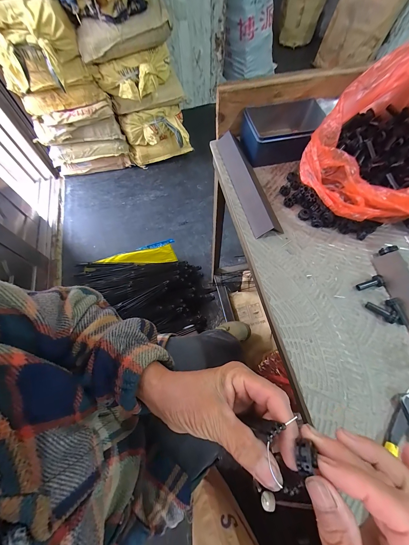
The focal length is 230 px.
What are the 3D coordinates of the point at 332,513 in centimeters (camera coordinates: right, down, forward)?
(7.0, 13.2, 12.5)

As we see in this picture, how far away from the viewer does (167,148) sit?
61.66 inches

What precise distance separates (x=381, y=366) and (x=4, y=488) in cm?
39.3

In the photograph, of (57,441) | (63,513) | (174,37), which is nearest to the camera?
(63,513)

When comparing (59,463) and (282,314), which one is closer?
(59,463)

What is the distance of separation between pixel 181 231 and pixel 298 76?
105.5 centimetres

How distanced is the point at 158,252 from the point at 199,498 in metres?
1.01

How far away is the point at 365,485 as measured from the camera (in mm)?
121

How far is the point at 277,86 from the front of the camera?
421 millimetres

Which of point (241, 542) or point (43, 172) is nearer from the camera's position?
point (241, 542)

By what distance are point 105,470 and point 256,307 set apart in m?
0.83

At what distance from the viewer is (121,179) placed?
1.66 m

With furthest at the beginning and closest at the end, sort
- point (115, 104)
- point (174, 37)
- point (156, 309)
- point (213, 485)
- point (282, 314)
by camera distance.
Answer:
1. point (174, 37)
2. point (115, 104)
3. point (156, 309)
4. point (213, 485)
5. point (282, 314)

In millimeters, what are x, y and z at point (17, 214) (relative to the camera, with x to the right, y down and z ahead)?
(-1107, -342, 1348)

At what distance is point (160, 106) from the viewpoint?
4.560 feet

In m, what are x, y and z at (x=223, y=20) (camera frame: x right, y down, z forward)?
(0.119, -1.610, 1.453)

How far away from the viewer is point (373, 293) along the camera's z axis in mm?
348

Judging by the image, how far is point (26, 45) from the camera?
1.04m

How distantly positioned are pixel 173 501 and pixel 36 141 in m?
1.91

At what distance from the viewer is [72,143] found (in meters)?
1.45

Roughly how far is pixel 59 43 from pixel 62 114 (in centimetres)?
33.8

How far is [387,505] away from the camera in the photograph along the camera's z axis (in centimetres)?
11.4

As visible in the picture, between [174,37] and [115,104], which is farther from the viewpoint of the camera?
[174,37]
